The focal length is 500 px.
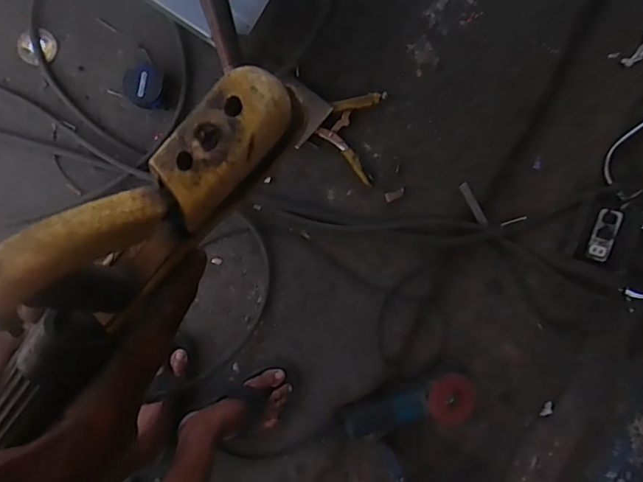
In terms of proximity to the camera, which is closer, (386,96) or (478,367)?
(386,96)

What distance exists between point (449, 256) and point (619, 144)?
430 millimetres

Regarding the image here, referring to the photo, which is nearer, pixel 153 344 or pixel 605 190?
pixel 153 344

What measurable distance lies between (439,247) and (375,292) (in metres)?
0.16

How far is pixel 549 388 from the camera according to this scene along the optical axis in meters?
1.14

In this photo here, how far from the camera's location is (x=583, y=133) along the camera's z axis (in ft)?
3.44

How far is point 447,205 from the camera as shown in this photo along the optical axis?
3.342ft

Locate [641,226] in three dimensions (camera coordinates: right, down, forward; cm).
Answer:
(66.0, -2.9, 102.6)

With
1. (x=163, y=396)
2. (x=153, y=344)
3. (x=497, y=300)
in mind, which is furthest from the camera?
(x=497, y=300)

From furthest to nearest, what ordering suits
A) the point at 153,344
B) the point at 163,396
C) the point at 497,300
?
the point at 497,300, the point at 163,396, the point at 153,344

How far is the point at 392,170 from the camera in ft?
3.26

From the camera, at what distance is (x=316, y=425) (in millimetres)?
1036

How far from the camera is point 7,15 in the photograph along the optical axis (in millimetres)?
928

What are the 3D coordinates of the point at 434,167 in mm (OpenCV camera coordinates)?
(226, -147, 1001)

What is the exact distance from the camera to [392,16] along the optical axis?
3.236 ft

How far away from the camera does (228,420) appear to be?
3.052 ft

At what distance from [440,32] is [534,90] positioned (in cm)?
22.4

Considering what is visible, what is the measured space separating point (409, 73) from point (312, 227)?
14.17 inches

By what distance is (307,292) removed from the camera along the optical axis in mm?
1007

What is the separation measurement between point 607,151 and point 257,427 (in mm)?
913

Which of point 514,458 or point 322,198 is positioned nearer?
point 322,198

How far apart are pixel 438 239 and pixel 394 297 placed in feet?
0.49

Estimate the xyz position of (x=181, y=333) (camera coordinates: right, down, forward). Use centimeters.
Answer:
(-27.4, 18.1, 98.2)
